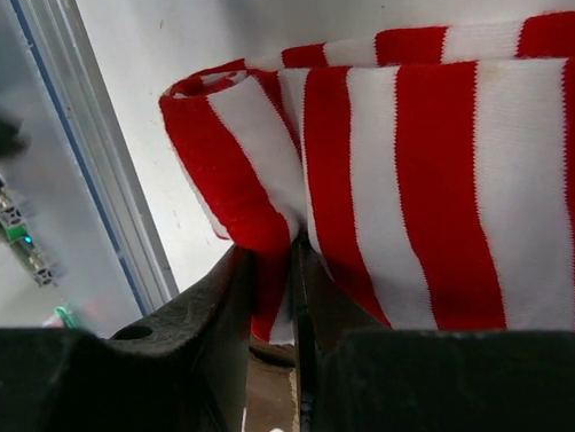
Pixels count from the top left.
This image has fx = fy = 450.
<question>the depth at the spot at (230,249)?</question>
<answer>Somewhere near 131 mm.</answer>
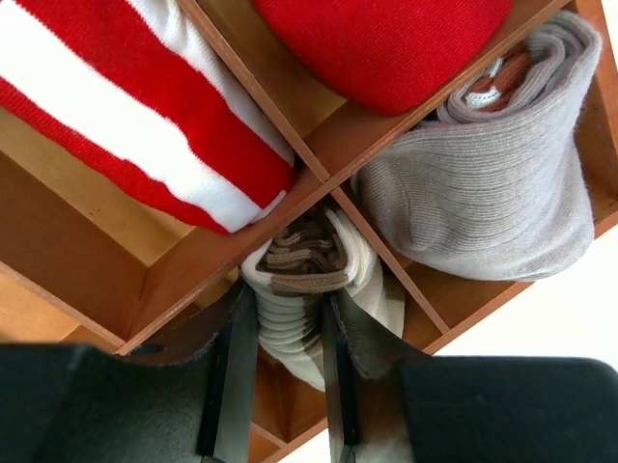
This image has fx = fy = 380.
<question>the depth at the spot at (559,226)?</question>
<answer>Somewhere near 126 mm.</answer>
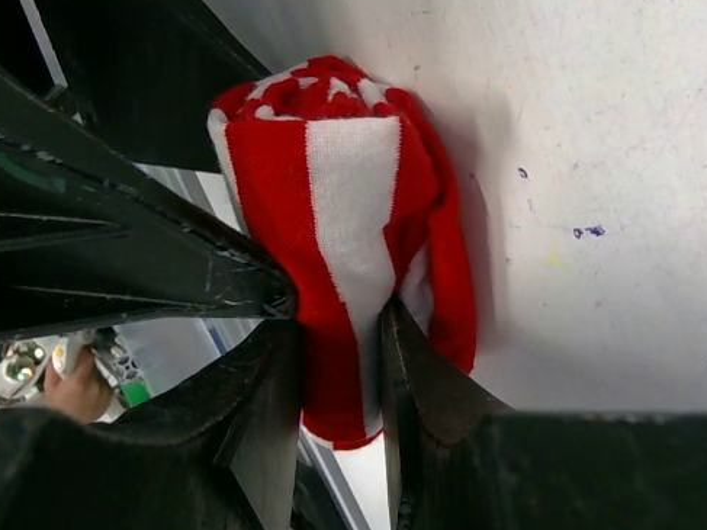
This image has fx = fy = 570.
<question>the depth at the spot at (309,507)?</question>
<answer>Somewhere near 309 mm.</answer>
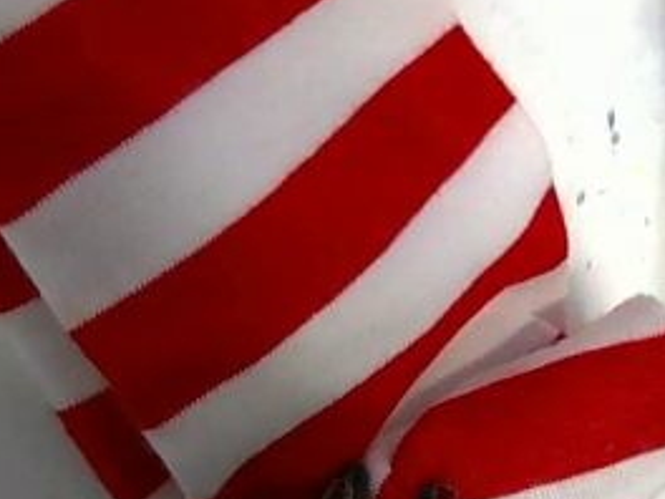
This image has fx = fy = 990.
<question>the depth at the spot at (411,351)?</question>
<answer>Somewhere near 147 mm.</answer>
